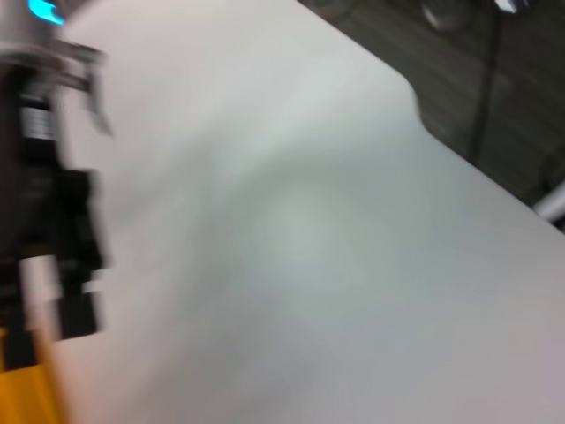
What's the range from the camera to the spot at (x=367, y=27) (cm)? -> Approximately 151.9 centimeters
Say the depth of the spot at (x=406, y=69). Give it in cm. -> Approximately 141.5 centimeters
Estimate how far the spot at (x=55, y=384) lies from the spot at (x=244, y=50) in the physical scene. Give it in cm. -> Approximately 32.2 centimeters
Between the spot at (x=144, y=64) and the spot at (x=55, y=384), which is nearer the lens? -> The spot at (x=55, y=384)
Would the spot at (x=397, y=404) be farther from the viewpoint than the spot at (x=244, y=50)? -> No
